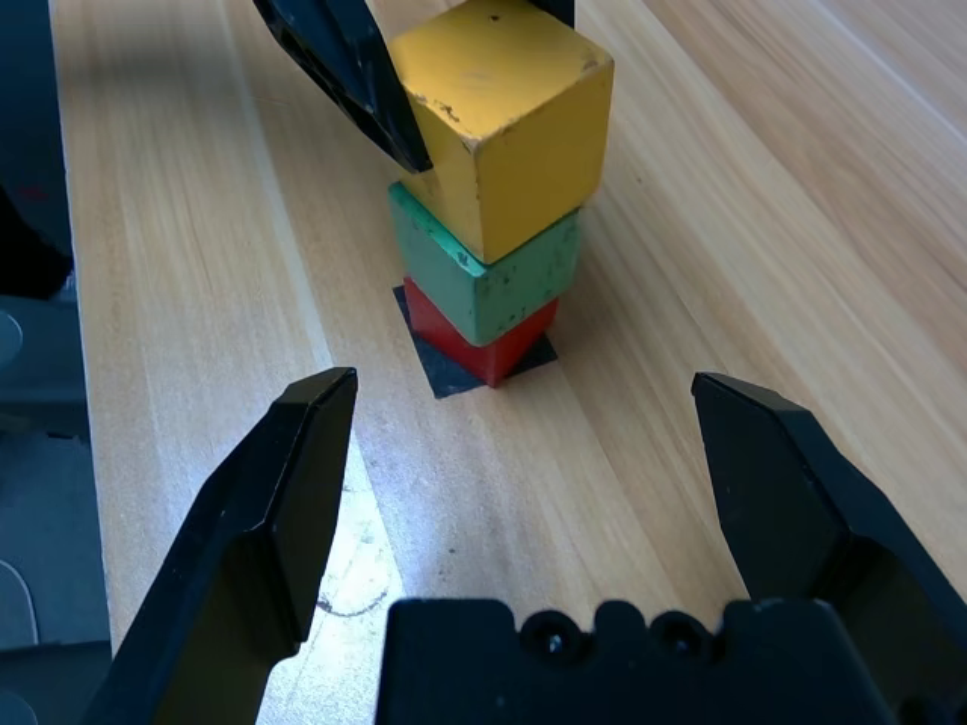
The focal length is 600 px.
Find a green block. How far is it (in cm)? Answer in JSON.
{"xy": [493, 272], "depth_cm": 15.6}
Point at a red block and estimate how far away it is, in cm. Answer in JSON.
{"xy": [496, 363], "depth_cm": 20.6}
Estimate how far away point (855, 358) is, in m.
0.215
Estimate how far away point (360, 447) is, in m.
0.211
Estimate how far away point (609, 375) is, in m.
0.221
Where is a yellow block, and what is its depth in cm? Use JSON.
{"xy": [508, 121], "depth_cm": 12.5}
